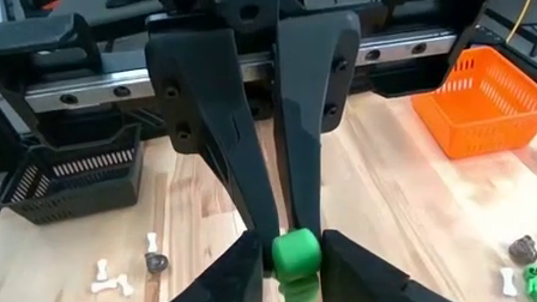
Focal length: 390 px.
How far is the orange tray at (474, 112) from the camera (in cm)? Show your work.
Real size ≈ 13.1 cm
Edges: (440, 146), (522, 73)
Size in the image = √((522 - 440)² + (146 - 73)²) = 110 px
Distance from the camera = focal length · real size / size in the image = 390 · 13.1 / 110 = 46.4 cm
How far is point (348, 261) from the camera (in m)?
0.082
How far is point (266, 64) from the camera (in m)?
0.149
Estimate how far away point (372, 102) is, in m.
0.547
